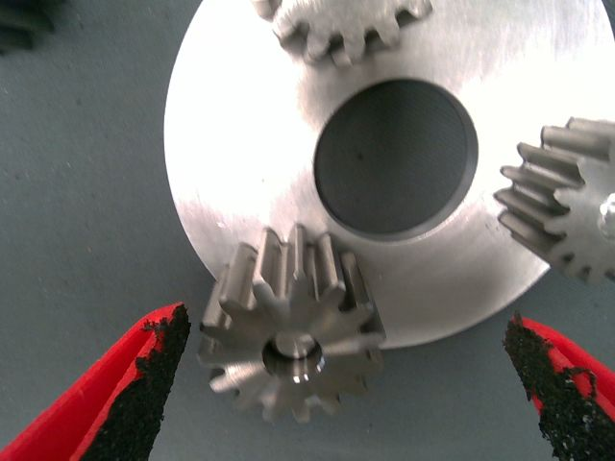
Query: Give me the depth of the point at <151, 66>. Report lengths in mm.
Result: 105 mm
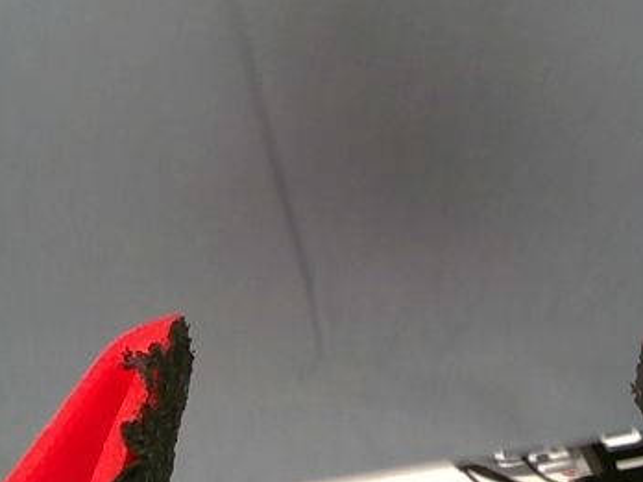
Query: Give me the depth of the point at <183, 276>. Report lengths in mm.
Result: 281 mm
